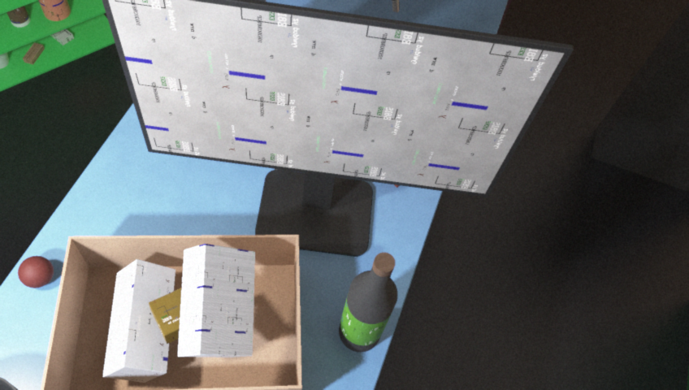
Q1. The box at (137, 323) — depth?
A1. 100.4 cm

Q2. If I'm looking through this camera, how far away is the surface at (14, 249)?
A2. 193.6 cm

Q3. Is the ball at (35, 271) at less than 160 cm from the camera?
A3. yes

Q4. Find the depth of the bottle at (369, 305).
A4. 94.1 cm

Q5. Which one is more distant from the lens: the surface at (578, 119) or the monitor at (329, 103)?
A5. the surface at (578, 119)

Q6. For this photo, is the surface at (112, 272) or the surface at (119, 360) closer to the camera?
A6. the surface at (119, 360)

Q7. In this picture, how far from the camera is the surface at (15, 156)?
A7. 210.1 cm

